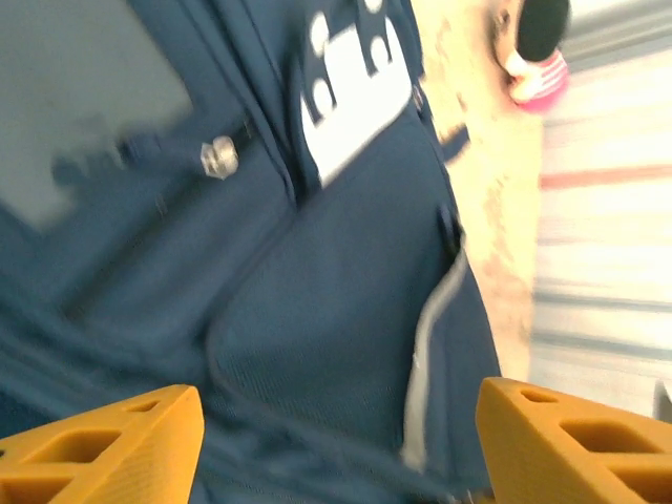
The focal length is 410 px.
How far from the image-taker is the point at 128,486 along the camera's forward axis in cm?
6.5

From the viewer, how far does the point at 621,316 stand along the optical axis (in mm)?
677

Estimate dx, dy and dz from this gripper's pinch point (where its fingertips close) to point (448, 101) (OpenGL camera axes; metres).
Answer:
(0.134, 0.205, -0.377)

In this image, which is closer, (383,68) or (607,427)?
(607,427)

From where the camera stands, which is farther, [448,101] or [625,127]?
[625,127]

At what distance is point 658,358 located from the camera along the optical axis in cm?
63.7

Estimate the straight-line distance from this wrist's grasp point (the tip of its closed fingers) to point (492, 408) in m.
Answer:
0.034

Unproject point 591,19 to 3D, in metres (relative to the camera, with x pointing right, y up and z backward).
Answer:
(0.496, 0.438, -0.772)

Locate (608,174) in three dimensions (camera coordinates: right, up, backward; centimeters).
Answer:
(49.5, 13.3, -72.5)

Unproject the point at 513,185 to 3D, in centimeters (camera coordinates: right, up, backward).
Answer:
(28.2, 9.9, -63.0)

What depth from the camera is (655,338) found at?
64.4 centimetres

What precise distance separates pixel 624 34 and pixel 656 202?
31.8cm

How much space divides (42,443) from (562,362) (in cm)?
81.8

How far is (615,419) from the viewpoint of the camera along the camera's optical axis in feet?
0.229

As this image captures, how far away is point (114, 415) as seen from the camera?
0.249 feet

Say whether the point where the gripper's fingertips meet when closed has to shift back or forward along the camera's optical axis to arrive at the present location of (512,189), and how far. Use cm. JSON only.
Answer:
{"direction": "forward", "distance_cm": 53.3}

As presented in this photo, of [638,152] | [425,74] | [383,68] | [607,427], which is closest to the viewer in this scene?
[607,427]

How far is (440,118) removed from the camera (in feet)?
1.499

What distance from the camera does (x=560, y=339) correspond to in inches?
28.77

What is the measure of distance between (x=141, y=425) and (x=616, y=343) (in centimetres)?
80.0

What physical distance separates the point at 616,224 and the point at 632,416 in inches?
30.56

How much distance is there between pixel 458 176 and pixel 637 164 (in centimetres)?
43.1

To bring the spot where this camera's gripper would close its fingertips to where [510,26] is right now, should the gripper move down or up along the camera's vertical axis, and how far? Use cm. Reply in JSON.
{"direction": "up", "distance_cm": 32.1}

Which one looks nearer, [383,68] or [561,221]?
[383,68]

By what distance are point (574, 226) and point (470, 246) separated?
1.159ft

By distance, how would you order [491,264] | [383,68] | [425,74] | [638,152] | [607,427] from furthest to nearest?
[638,152]
[491,264]
[425,74]
[383,68]
[607,427]

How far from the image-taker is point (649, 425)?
0.067 metres
